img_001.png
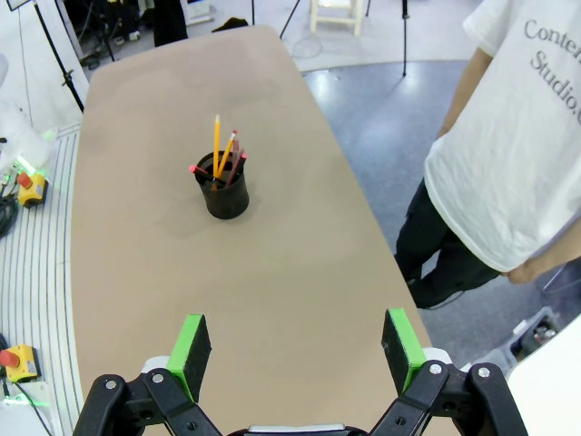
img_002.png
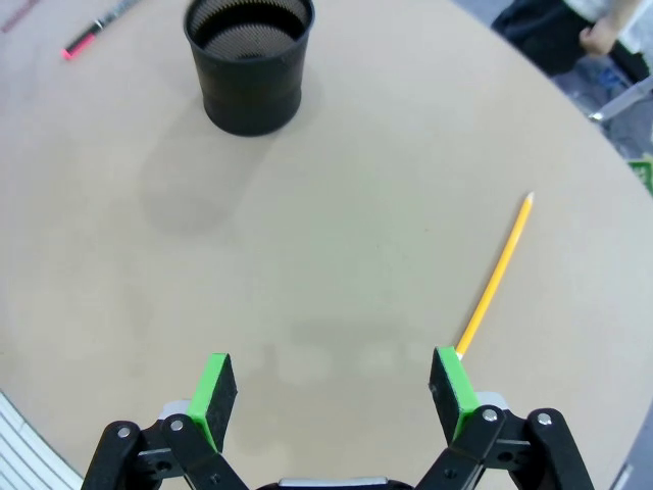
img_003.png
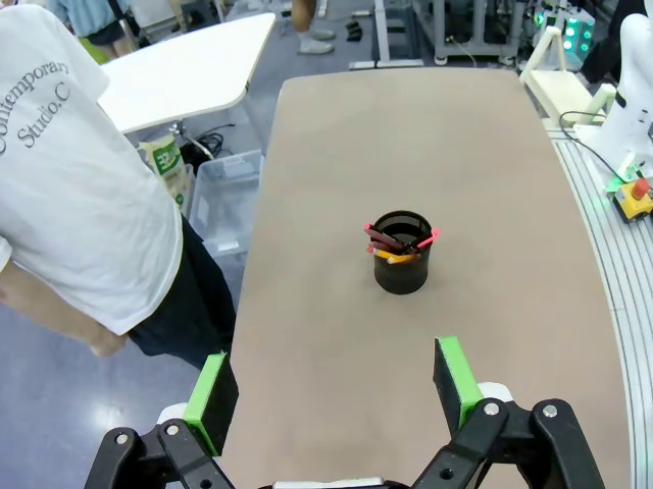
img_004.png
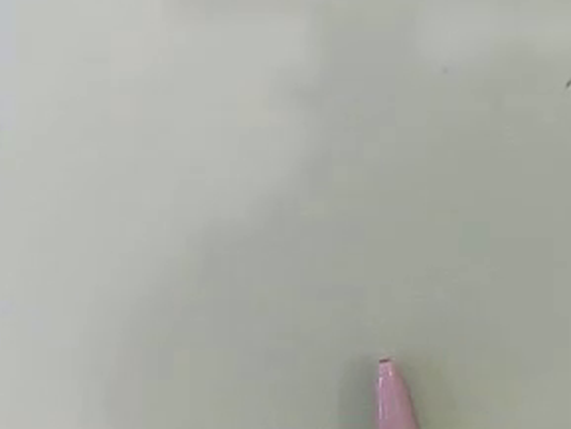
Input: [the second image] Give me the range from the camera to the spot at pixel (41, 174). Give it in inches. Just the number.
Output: 9.8
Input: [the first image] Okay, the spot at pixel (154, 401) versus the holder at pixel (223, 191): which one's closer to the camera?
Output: spot at pixel (154, 401)
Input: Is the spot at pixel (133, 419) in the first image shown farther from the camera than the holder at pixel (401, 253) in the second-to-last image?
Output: No.
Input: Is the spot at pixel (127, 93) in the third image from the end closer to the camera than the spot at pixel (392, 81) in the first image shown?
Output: Yes.
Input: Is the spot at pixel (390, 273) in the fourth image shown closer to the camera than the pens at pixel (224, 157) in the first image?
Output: Yes.
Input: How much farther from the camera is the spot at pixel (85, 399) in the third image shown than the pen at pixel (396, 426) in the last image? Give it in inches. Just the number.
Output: 53.1
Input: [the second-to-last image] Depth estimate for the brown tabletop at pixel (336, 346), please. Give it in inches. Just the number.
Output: 20.3
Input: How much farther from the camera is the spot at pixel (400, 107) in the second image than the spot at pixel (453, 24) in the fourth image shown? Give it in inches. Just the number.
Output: 6.9
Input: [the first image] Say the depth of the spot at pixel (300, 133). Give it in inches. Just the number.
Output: 27.5
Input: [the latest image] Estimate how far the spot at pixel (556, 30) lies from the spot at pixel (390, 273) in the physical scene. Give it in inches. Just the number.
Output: 2.3
